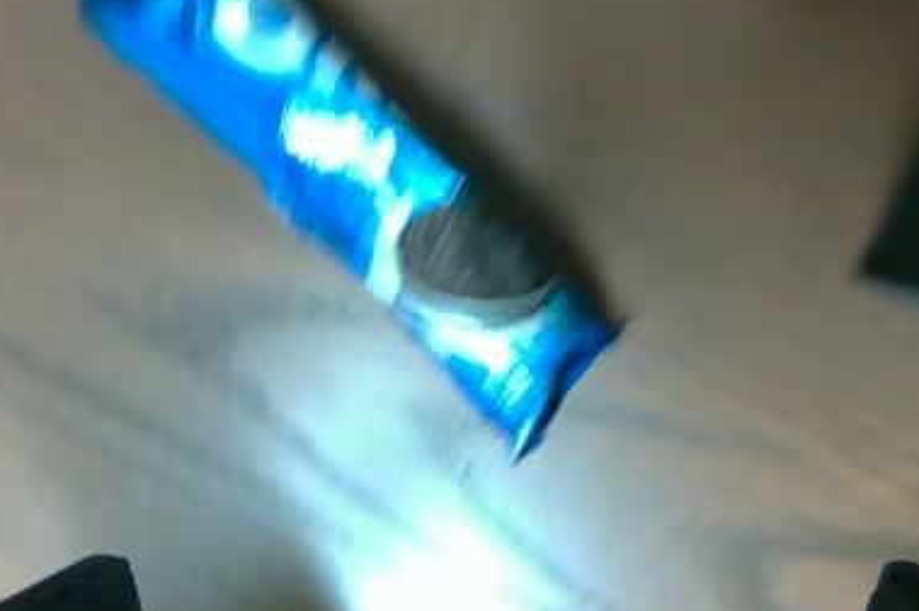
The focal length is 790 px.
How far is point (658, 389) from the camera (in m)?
0.264
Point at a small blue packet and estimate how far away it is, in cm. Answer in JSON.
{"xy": [190, 8], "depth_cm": 21.7}
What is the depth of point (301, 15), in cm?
22.6
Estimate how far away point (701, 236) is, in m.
0.256
